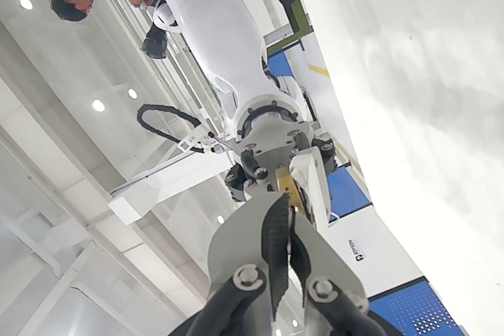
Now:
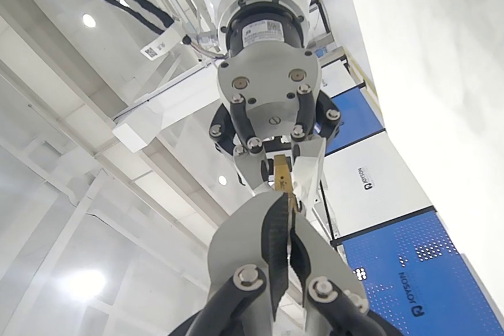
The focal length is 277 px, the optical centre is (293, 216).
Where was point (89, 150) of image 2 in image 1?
[82, 221]
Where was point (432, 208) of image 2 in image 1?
[424, 278]
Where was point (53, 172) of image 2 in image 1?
[42, 243]
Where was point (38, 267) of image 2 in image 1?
out of view
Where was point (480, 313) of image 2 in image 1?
out of view
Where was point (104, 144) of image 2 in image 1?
[98, 216]
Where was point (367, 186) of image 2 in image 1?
[358, 257]
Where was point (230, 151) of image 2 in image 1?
moved
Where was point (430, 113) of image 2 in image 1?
[411, 192]
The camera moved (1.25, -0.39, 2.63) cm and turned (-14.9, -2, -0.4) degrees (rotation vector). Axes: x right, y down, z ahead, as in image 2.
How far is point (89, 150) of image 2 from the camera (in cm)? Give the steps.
Match in image 1: (82, 221)
Lens distortion: too large to triangulate
Estimated depth ≈ 360.4 cm
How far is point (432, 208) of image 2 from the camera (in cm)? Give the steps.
Match in image 1: (424, 278)
Lens distortion: small
Corrected for the turn = (424, 278) rotated by (14.9, 2, 0.4) degrees = (433, 206)
Parallax in y = 206 - 208 = -2 px, too small to triangulate
Estimated depth ≈ 258.1 cm
